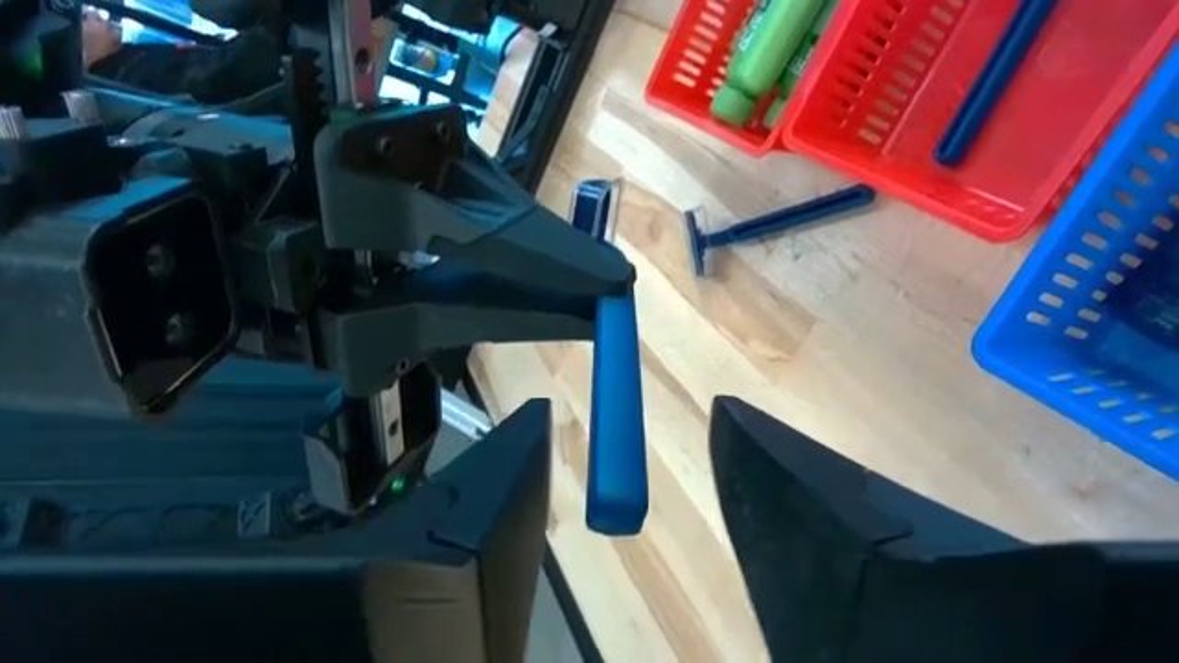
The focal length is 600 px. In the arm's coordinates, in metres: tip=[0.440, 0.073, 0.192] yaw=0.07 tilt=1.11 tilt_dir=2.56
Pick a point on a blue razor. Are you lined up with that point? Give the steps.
Blue razor: at (614, 415)
Going straight down, the gripper lands at: (644, 431)
Gap right in the picture ≈ -0.002 m
Gap up in the picture ≈ 0.003 m
Picture right, in the arm's axes = (cos(yaw), sin(yaw)) = (cos(0.07), sin(0.07)) = (0.998, 0.070)
Picture up, in the arm's axes = (-sin(yaw), cos(yaw)) = (-0.070, 0.998)
Move = gap right × picture right + gap up × picture up = -0.002 × (0.998, 0.070) + 0.003 × (-0.070, 0.998) = (-0.002, 0.003) m
New position = tip + move = (0.440, 0.073) + (-0.002, 0.003) = (0.438, 0.076) m
Length of the move = √((-0.002)² + 0.003²) = 0.004 m
Lined up (within 0.02 m)? 0.004 < 0.02, so yes
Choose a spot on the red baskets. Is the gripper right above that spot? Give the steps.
Red baskets: at (922, 111)
Going straight down, the gripper lands at: (644, 431)
Gap right in the picture ≈ -0.038 m (as if seen from straight overhead; perspective puts the point's pixel right of the landing spot)
Gap up in the picture ≈ 0.150 m
Picture right, in the arm's axes = (cos(yaw), sin(yaw)) = (cos(0.07), sin(0.07)) = (0.998, 0.070)
Picture up, in the arm's axes = (-sin(yaw), cos(yaw)) = (-0.070, 0.998)
Move = gap right × picture right + gap up × picture up = -0.038 × (0.998, 0.070) + 0.150 × (-0.070, 0.998) = (-0.048, 0.147) m
New position = tip + move = (0.440, 0.073) + (-0.048, 0.147) = (0.392, 0.220) m
Length of the move = √((-0.048)² + 0.147²) = 0.155 m
Lined up (within 0.02 m)? 0.155 ≥ 0.02, so no
